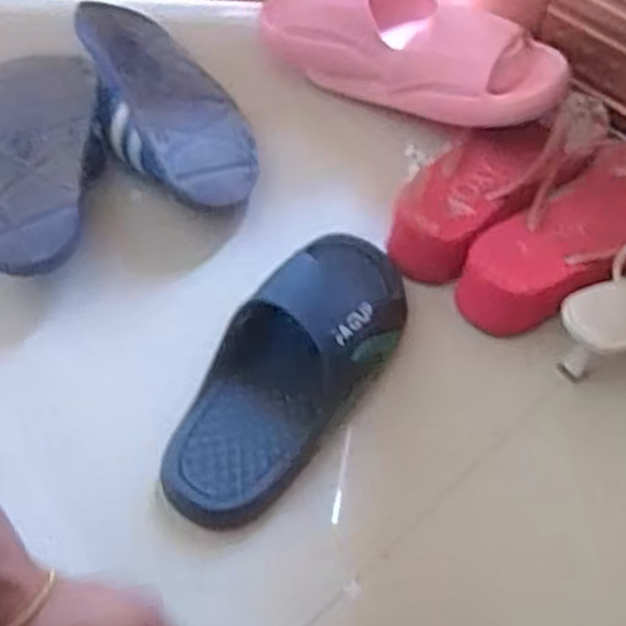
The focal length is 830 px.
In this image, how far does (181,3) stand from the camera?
2.936 feet

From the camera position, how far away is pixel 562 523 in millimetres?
594

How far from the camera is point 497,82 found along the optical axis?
0.719 m

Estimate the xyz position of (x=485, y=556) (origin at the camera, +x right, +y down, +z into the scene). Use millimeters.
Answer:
(121, 175, 584)

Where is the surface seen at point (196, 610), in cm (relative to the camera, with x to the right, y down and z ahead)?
(-8.0, 20.5, 54.3)

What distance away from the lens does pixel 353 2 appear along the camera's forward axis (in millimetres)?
765

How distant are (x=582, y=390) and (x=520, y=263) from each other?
0.105 metres

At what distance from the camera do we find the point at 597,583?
57.0 cm

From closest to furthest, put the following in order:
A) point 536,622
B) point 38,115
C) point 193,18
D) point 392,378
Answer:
point 536,622 < point 392,378 < point 38,115 < point 193,18

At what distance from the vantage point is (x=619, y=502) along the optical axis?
23.57 inches

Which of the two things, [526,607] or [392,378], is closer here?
[526,607]

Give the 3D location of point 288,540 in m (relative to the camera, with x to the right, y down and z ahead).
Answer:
(-0.017, 0.162, 0.568)

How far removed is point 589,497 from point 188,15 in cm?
62.6

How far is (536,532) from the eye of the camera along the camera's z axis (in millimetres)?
592

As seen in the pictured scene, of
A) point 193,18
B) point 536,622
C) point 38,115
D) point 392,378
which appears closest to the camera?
point 536,622

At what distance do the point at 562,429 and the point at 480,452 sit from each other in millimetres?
62

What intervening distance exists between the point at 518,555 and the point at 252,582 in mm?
188

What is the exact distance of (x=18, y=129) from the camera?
27.75 inches

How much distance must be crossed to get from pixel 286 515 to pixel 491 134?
14.68 inches

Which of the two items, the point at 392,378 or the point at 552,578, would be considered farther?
the point at 392,378

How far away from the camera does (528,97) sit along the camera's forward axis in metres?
0.719

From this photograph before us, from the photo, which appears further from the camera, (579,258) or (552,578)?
(579,258)

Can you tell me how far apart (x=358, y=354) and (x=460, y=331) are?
11.1 centimetres
